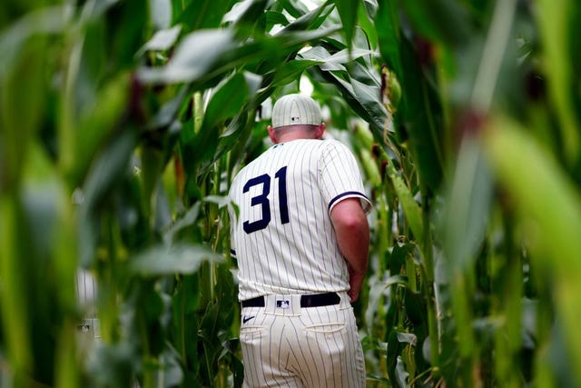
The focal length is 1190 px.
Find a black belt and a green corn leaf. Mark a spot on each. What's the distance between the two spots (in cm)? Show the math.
Black belt: pixel (303, 300), depth ≈ 430.7 cm
Green corn leaf: pixel (172, 260), depth ≈ 284.9 cm
Difference in the image plane ≈ 40.0 cm
Depth difference = 430.7 - 284.9 = 145.8 cm
Distance = √(difference in the image plane² + depth difference²) = √(40.0² + 145.8²) = 151.2 cm
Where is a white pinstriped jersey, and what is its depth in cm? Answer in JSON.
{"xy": [292, 217], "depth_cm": 439.3}
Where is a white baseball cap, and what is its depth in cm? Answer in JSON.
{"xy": [295, 111], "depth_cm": 466.3}
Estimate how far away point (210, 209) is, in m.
4.689
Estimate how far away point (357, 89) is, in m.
4.323
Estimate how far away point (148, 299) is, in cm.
302.0
